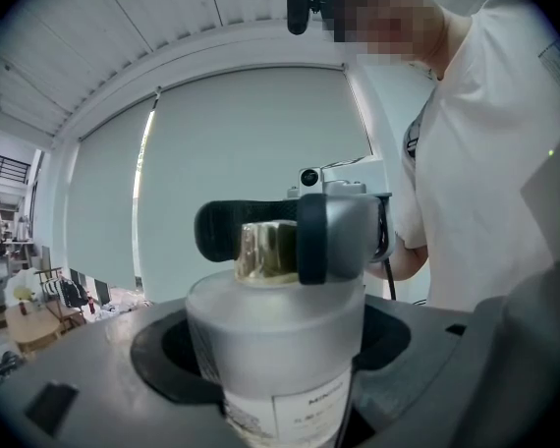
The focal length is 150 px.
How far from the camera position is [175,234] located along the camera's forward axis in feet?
2.869

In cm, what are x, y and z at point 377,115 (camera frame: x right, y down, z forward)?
(67.0, -73.1, 76.4)

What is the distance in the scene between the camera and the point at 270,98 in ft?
3.020

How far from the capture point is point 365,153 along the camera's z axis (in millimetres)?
901

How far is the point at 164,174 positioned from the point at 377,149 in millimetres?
1531

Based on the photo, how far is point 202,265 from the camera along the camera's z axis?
869 mm

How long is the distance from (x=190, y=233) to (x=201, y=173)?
410mm

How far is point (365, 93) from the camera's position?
0.805m

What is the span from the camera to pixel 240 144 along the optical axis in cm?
90.3

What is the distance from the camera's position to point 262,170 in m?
0.897

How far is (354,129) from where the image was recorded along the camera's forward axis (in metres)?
0.915

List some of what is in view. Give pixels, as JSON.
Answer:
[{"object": "cap", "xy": [265, 251]}]

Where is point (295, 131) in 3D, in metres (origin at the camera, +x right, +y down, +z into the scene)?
(0.108, -0.636, 0.911)

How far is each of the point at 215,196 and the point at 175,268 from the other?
57.8 cm

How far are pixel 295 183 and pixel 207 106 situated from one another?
0.954 m
